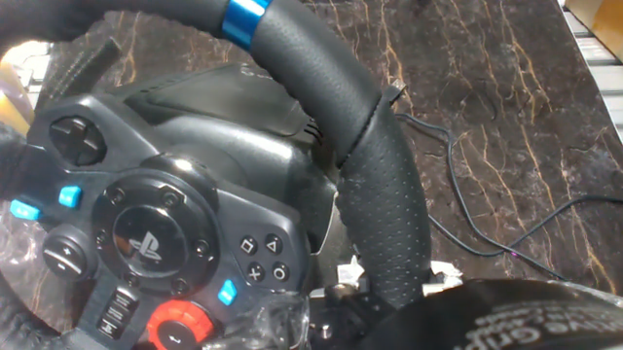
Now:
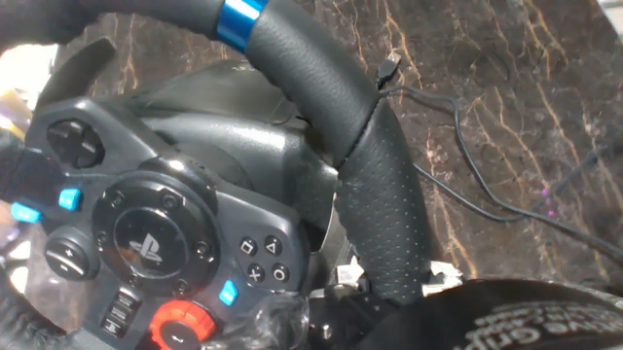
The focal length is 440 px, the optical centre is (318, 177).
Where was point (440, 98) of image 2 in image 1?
[432, 126]
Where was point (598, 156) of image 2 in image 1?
[571, 201]
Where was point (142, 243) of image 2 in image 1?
moved
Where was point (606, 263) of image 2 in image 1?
hidden
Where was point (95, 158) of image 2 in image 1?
moved
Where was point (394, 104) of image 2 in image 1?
hidden
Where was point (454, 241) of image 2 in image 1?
hidden
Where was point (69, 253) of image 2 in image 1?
moved
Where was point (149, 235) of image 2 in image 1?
moved
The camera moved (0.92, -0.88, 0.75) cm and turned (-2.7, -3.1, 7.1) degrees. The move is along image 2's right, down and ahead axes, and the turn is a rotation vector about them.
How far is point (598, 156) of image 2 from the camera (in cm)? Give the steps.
Match in image 1: (571, 201)
Lens distortion: small
Without the rotation = (571, 201) rotated by (2.7, 3.1, -7.1) degrees = (604, 147)
Disparity in y = 147 - 156 = -9 px, too small to triangulate
Estimated depth ≈ 38.5 cm
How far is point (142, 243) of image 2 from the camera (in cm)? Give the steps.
Match in image 1: it moved, so can't triangulate
Estimated depth ≈ 21.0 cm
